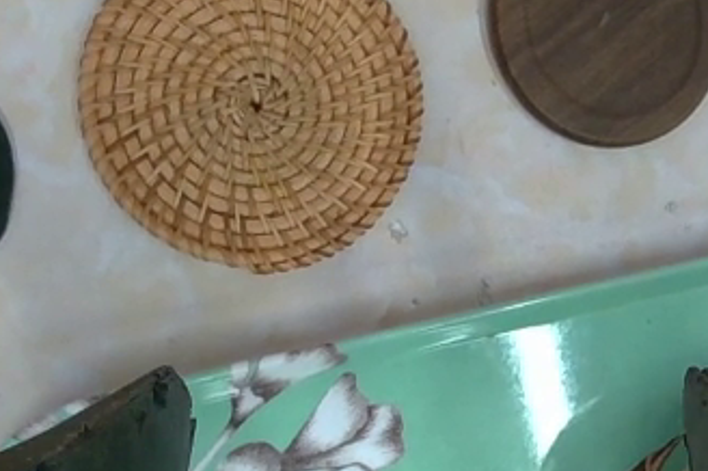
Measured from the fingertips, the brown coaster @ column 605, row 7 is 19.7 cm away.
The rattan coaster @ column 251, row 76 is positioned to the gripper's left.
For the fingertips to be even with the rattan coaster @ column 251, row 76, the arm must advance 14.0 cm.
